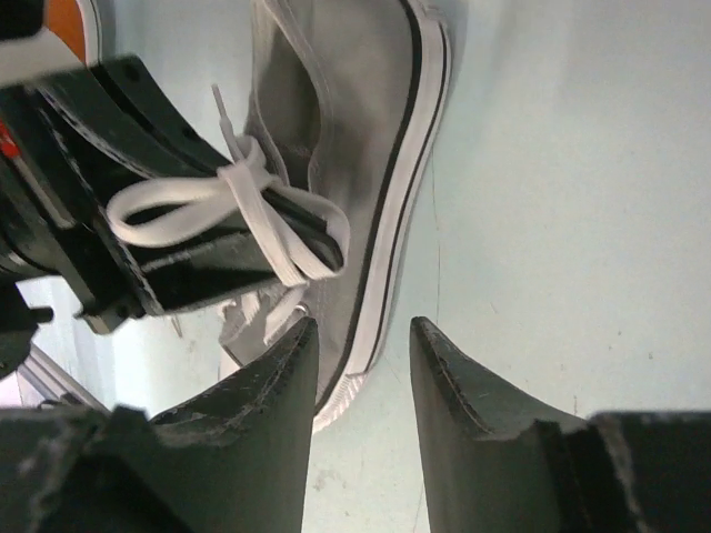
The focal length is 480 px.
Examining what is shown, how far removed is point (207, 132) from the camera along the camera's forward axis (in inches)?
12.27

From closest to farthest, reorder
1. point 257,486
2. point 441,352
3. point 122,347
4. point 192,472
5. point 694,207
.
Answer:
1. point 192,472
2. point 257,486
3. point 441,352
4. point 694,207
5. point 122,347

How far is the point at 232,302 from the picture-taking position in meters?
0.24

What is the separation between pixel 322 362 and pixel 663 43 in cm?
19.1

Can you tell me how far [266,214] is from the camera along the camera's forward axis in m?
0.17

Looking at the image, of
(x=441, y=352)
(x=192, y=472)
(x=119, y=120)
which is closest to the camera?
(x=192, y=472)

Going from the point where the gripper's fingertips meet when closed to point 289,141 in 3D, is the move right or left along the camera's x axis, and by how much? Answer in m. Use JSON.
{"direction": "left", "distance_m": 0.029}

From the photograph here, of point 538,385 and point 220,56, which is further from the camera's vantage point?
point 220,56

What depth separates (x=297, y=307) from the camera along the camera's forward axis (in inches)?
9.21

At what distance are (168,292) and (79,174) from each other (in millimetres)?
56

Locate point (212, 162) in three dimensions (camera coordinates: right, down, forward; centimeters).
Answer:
(-5.8, -4.2, 19.5)

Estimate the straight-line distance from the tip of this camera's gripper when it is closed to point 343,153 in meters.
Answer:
0.08

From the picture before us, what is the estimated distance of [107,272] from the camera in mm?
197

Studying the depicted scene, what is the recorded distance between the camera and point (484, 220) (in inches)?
8.00

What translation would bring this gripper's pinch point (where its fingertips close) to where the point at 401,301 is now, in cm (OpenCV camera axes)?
(2.1, 0.0, 9.3)

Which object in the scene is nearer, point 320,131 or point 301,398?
point 301,398

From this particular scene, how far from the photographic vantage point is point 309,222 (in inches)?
7.31

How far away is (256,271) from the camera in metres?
0.20

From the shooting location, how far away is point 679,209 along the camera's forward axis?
6.21 inches

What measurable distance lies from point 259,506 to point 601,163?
160 mm

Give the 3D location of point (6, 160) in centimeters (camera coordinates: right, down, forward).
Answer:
(-12.5, -3.8, 17.1)

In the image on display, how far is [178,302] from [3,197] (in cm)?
8.6

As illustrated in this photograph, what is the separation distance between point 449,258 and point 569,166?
6.5 cm

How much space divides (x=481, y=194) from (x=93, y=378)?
51.4 centimetres

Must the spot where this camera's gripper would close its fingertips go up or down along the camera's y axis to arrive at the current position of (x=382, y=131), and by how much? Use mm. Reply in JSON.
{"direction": "up", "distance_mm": 71}

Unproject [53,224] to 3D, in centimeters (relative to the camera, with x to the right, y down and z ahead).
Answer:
(-11.5, -1.6, 18.3)

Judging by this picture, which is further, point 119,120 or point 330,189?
point 330,189
